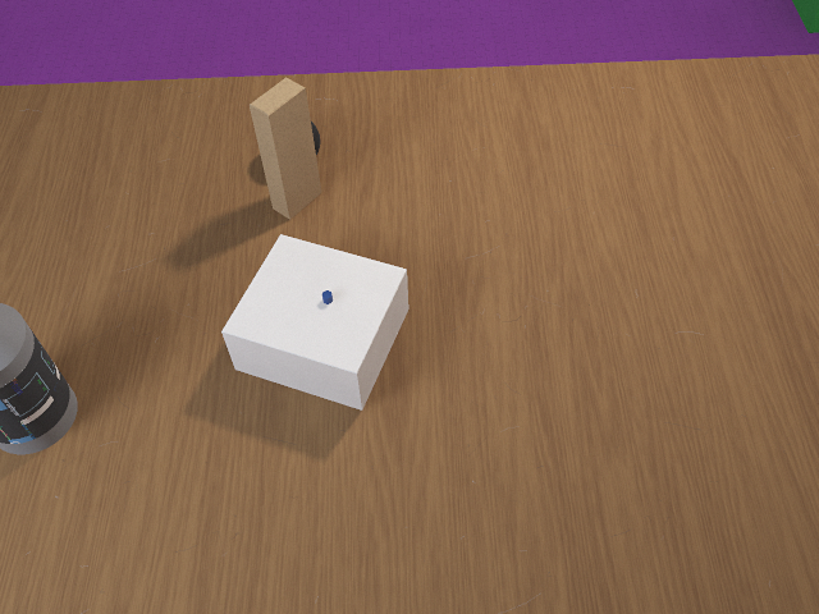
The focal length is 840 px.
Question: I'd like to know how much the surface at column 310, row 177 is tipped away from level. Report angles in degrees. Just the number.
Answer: 90

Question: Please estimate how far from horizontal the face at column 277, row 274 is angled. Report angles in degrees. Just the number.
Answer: 0

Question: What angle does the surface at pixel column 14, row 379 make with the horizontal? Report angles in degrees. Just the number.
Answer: 89

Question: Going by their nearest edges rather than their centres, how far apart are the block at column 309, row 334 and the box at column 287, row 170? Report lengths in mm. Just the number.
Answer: 54

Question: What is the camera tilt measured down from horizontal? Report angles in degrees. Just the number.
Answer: 54

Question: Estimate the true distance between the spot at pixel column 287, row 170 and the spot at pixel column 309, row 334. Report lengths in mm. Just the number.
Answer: 146

